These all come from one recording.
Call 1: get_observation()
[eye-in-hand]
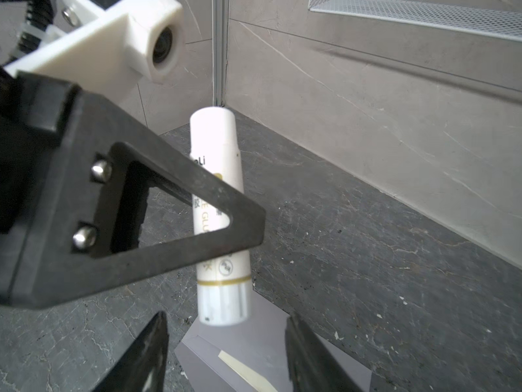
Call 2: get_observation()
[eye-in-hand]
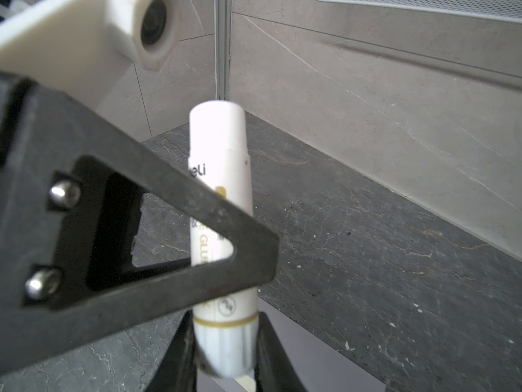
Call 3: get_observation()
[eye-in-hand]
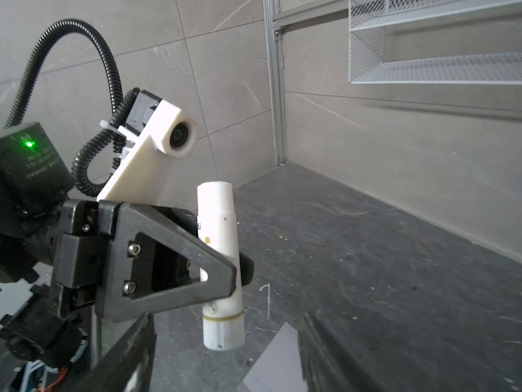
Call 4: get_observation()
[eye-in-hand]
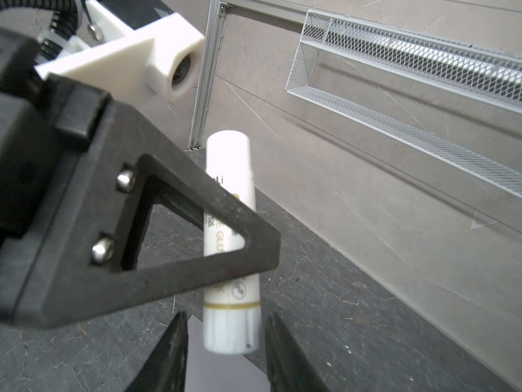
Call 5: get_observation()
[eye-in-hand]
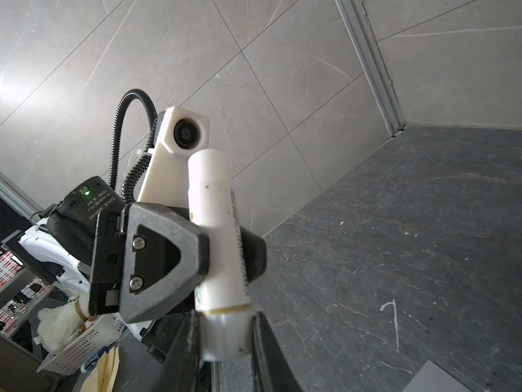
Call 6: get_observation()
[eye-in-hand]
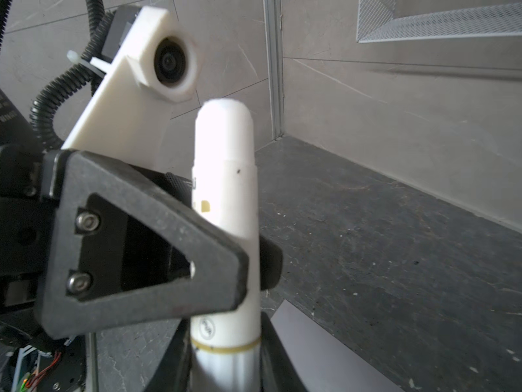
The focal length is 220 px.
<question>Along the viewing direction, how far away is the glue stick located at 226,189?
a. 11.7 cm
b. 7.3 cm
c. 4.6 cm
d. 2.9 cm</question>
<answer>b</answer>
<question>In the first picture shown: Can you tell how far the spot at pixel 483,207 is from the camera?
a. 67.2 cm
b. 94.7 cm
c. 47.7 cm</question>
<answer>c</answer>
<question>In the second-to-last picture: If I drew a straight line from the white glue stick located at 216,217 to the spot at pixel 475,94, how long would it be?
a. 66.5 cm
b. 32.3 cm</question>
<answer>a</answer>
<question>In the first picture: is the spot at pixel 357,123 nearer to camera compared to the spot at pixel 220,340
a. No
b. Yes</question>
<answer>a</answer>
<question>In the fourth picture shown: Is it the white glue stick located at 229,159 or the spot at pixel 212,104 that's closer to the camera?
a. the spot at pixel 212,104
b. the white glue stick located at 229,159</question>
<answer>b</answer>
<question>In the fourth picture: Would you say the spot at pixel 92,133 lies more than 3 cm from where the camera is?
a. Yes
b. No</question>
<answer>a</answer>
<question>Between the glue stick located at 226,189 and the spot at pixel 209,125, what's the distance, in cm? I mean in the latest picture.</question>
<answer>2.3 cm</answer>
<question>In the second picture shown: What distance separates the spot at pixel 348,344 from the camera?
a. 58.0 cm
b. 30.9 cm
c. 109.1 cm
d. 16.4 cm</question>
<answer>b</answer>
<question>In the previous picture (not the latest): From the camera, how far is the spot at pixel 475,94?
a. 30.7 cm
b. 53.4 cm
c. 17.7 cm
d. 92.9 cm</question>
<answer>b</answer>
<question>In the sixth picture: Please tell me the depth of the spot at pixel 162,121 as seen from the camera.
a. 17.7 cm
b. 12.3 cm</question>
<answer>b</answer>
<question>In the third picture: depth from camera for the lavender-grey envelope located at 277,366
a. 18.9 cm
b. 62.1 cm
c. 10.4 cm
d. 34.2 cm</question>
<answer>d</answer>
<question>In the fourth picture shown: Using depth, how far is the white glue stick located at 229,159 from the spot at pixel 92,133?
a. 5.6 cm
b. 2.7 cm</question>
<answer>a</answer>
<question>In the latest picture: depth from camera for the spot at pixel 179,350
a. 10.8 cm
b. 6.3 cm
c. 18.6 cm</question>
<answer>b</answer>
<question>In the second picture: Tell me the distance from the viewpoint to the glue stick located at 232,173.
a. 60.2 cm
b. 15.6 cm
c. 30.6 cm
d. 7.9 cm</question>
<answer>d</answer>
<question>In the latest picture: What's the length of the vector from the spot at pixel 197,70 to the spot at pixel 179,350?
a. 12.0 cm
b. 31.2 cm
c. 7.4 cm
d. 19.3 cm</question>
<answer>a</answer>
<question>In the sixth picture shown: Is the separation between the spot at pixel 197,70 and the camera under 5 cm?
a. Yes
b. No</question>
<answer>b</answer>
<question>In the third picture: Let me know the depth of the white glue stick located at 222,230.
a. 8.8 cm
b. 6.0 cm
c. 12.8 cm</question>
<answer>c</answer>
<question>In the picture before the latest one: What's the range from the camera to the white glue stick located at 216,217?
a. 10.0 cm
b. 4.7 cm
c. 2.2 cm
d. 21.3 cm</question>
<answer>a</answer>
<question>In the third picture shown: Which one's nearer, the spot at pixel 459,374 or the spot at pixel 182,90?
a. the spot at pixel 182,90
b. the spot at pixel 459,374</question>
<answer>b</answer>
